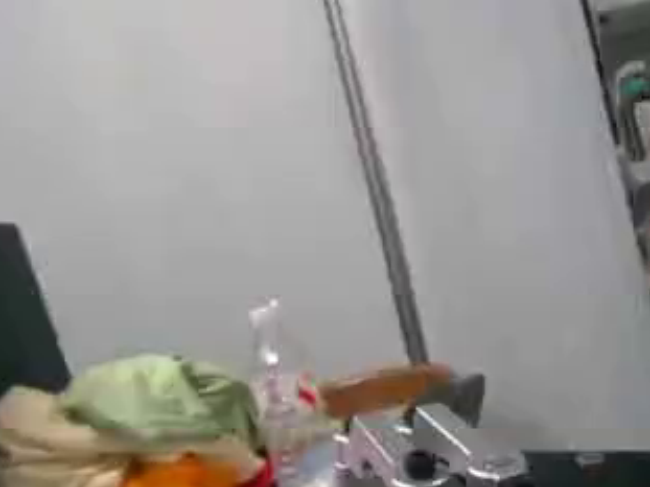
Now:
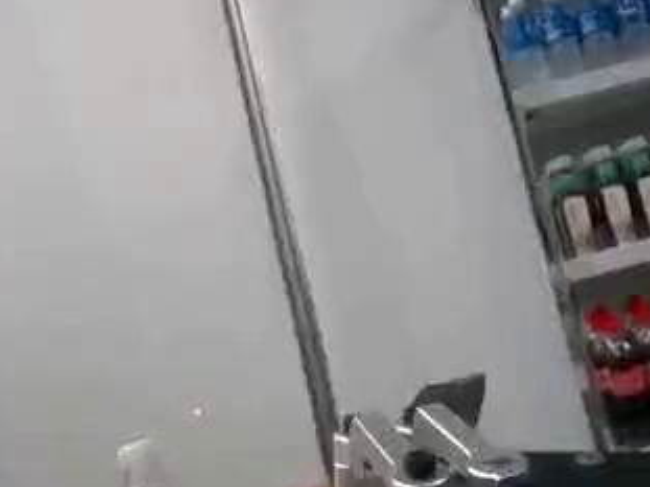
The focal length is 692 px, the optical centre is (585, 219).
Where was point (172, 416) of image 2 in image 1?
[269, 297]
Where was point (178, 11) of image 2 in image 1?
out of view
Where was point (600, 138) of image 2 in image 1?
out of view
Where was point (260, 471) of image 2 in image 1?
[347, 349]
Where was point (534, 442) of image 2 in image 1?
[597, 335]
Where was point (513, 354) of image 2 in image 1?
[579, 253]
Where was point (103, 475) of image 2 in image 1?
[212, 346]
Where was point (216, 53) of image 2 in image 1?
out of view
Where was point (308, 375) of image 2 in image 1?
[389, 265]
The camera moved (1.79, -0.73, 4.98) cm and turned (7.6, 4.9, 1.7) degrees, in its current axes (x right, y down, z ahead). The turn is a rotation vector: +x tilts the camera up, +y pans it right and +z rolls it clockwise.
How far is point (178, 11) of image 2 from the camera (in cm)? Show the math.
Same point in image 1: out of view, so can't triangulate
Depth by eye ≈ 184.0 cm
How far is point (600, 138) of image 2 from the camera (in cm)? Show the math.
Same point in image 1: out of view, so can't triangulate
Depth by eye ≈ 163.2 cm
